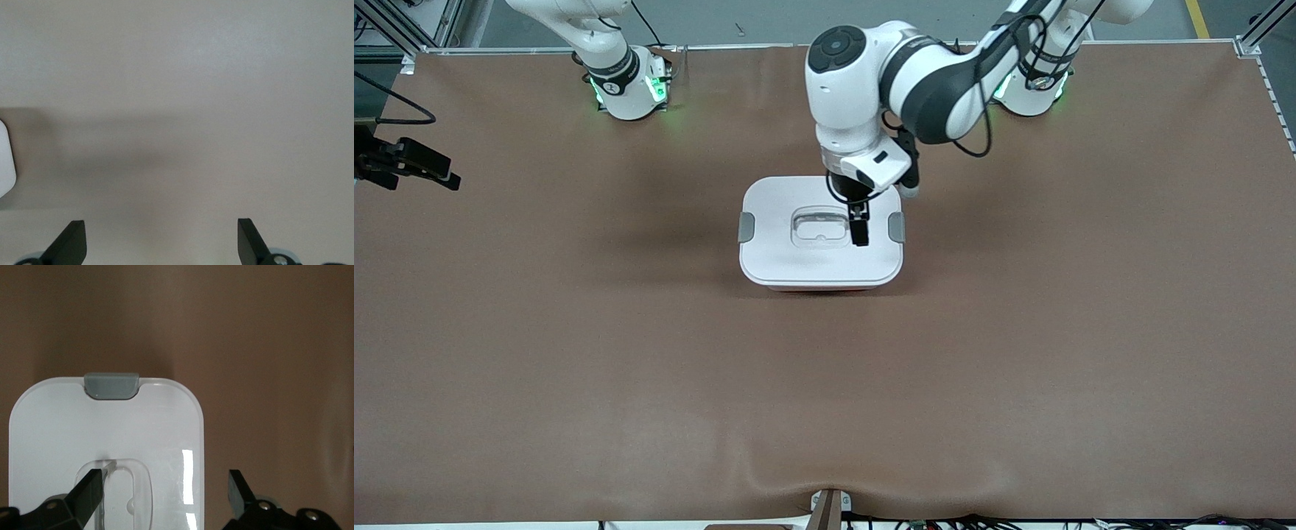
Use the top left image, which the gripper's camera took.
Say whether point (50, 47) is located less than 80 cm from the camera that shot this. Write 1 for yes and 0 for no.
1

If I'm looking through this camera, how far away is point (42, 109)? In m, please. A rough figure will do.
Point (42, 109) sits about 0.61 m away.

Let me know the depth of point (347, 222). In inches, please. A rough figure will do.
Approximately 25 in.

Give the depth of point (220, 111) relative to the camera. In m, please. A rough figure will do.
It's roughly 0.59 m from the lens.

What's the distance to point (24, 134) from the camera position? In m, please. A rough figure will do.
Point (24, 134) sits about 0.62 m away.

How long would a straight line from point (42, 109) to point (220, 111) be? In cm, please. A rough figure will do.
Looks like 42 cm.

